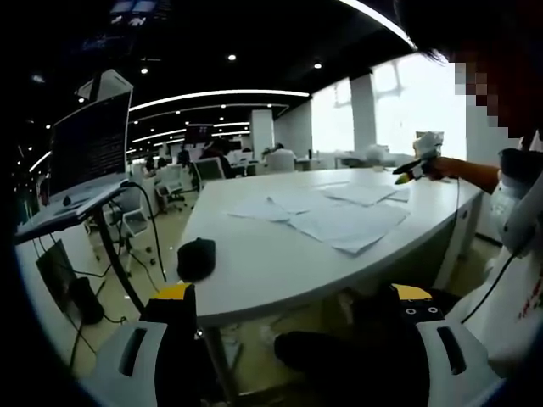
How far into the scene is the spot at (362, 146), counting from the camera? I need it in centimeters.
It's 325.1 centimeters away.
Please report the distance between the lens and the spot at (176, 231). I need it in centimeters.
That's 226.6 centimeters.
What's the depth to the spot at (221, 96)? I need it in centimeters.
It's roughly 429.0 centimeters from the lens.
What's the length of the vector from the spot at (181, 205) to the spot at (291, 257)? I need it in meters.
Estimated: 4.157 meters.
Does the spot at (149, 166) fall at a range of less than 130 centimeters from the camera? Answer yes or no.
No
